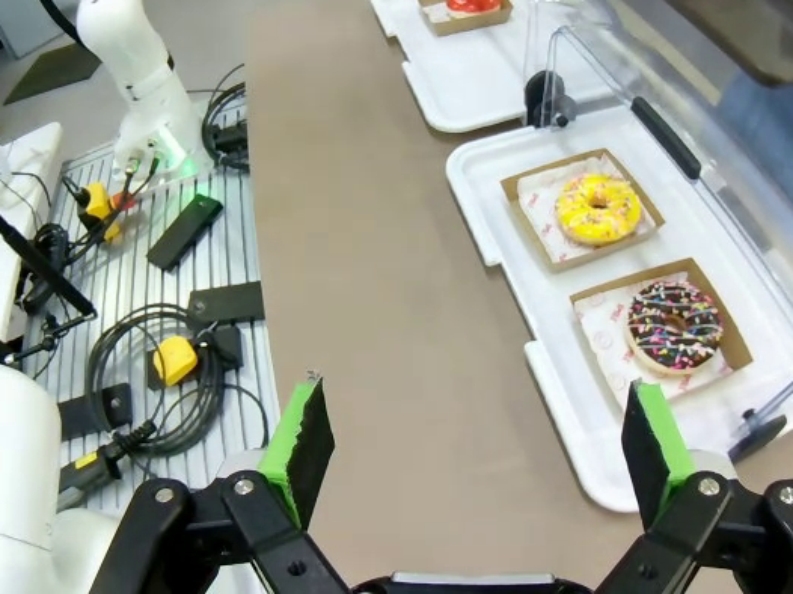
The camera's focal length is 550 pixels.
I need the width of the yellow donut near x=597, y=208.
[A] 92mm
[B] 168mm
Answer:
A
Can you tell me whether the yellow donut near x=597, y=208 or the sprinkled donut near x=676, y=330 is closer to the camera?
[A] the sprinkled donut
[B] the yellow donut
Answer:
A
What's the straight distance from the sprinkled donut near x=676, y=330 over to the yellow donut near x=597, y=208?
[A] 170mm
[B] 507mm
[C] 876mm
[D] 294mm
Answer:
A
